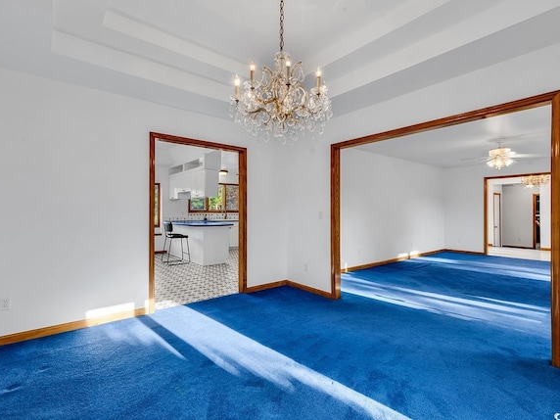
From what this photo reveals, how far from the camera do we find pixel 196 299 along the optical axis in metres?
4.07

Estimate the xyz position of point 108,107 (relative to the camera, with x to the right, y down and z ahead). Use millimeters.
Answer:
(-1956, -1167, 3234)

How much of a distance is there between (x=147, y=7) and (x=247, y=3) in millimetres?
844

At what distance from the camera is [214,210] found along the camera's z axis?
9895 millimetres

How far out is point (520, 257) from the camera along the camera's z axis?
25.9 feet

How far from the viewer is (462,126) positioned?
16.0 feet

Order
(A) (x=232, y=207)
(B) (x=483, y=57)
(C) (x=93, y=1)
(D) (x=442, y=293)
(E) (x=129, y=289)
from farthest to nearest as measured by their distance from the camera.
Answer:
(A) (x=232, y=207), (D) (x=442, y=293), (E) (x=129, y=289), (B) (x=483, y=57), (C) (x=93, y=1)

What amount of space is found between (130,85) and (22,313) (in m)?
2.55

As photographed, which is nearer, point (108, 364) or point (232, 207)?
point (108, 364)

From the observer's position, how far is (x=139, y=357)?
2.46 metres

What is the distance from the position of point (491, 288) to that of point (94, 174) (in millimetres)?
5978

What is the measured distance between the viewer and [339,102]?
12.0 feet

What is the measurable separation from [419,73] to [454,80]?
0.39 meters

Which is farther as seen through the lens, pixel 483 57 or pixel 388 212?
pixel 388 212

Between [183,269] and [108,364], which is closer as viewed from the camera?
[108,364]

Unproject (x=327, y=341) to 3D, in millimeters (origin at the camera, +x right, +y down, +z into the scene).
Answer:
(453, 1265, 2820)

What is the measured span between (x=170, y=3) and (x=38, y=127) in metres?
1.83

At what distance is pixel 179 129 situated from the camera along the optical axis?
3749 mm

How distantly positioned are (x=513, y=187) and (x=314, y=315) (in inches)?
452

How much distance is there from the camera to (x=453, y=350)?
2672 mm

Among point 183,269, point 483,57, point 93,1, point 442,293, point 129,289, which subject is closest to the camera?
point 93,1

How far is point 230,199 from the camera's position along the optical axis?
1021 cm

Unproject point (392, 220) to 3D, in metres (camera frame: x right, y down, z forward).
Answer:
(2.75, 0.27, 7.26)
